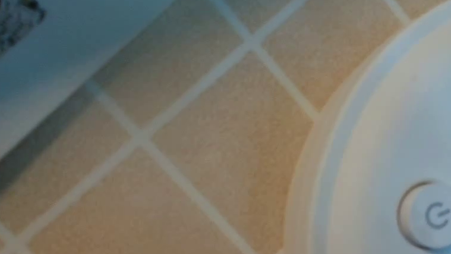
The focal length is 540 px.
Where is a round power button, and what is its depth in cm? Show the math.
Position in the image: (432, 219)
Edges: (433, 182), (433, 248)
Apparent size = 248 - 182 = 66 px
Real size: about 1.5 cm
Distance from the camera = focal length * real size / apparent size = 540 * 1.5 / 66 = 12.3 cm
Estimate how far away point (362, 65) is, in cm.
13.3
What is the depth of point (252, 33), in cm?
14.2
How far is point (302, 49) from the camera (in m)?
0.15
